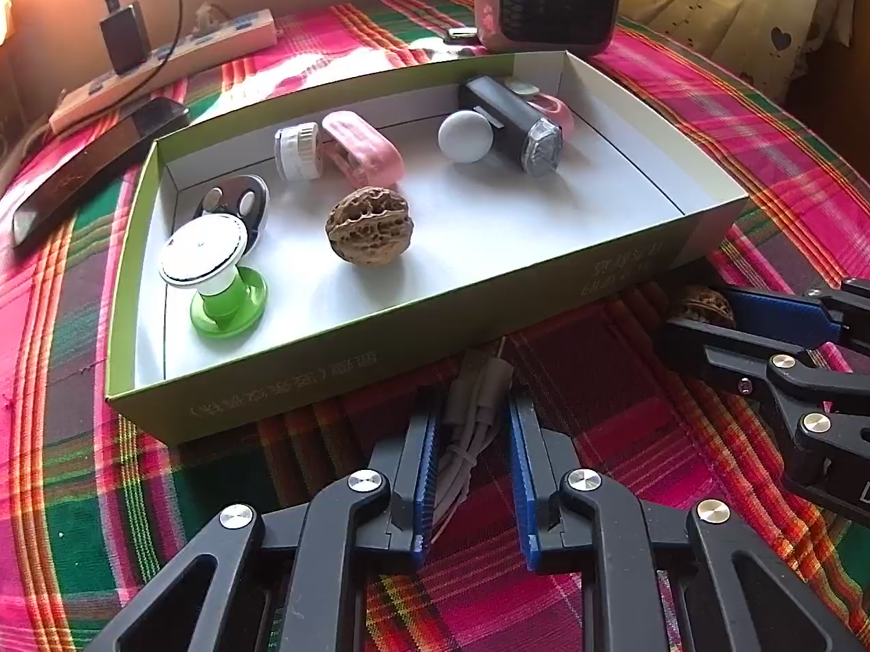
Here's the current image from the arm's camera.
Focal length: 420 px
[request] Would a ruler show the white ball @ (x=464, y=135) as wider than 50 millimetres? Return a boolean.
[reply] False
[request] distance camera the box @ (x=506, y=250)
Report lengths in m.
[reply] 0.170 metres
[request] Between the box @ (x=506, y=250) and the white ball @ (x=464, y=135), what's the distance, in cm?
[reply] 6.3 centimetres
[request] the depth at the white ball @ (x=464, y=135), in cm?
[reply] 19.0 centimetres
